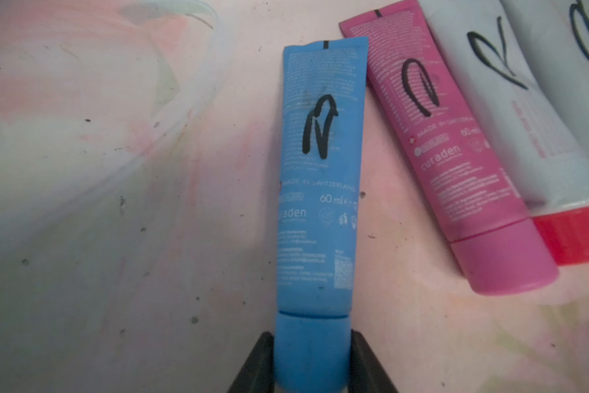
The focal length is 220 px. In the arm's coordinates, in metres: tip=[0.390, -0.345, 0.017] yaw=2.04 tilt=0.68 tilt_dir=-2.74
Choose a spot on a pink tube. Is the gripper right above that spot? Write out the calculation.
Pink tube: at (506, 261)
Where the gripper would land: (311, 333)
Gap right in the image ~ 0.068 m
Gap up in the image ~ 0.028 m
Image right, in the arm's axes = (cos(yaw), sin(yaw)) = (cos(2.04), sin(2.04)) = (-0.452, 0.892)
Image up, in the arm's axes = (-sin(yaw), cos(yaw)) = (-0.892, -0.452)
Move = gap right * image right + gap up * image up = 0.068 * (-0.452, 0.892) + 0.028 * (-0.892, -0.452) = (-0.056, 0.048) m
Goal = tip + move = (0.390, -0.345) + (-0.056, 0.048) = (0.334, -0.297) m
Length of the move = sqrt((-0.056)**2 + 0.048**2) = 0.074 m
Lined up (within 0.02 m)? 0.074 >= 0.02, so no
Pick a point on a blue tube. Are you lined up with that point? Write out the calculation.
Blue tube: at (325, 66)
Where the gripper would land: (311, 333)
Gap right in the image ~ 0.005 m
Gap up in the image ~ 0.107 m
Image right, in the arm's axes = (cos(yaw), sin(yaw)) = (cos(2.04), sin(2.04)) = (-0.452, 0.892)
Image up, in the arm's axes = (-sin(yaw), cos(yaw)) = (-0.892, -0.452)
Move = gap right * image right + gap up * image up = 0.005 * (-0.452, 0.892) + 0.107 * (-0.892, -0.452) = (-0.098, -0.044) m
Goal = tip + move = (0.390, -0.345) + (-0.098, -0.044) = (0.292, -0.389) m
Length of the move = sqrt((-0.098)**2 + (-0.044)**2) = 0.107 m
Lined up (within 0.02 m)? 0.107 >= 0.02, so no
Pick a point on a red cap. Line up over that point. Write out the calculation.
Red cap: at (569, 233)
Where the gripper would land: (311, 333)
Gap right in the image ~ 0.097 m
Gap up in the image ~ 0.038 m
Image right, in the arm's axes = (cos(yaw), sin(yaw)) = (cos(2.04), sin(2.04)) = (-0.452, 0.892)
Image up, in the arm's axes = (-sin(yaw), cos(yaw)) = (-0.892, -0.452)
Move = gap right * image right + gap up * image up = 0.097 * (-0.452, 0.892) + 0.038 * (-0.892, -0.452) = (-0.078, 0.069) m
Goal = tip + move = (0.390, -0.345) + (-0.078, 0.069) = (0.312, -0.276) m
Length of the move = sqrt((-0.078)**2 + 0.069**2) = 0.104 m
Lined up before moving (within 0.02 m)? 0.104 >= 0.02, so no
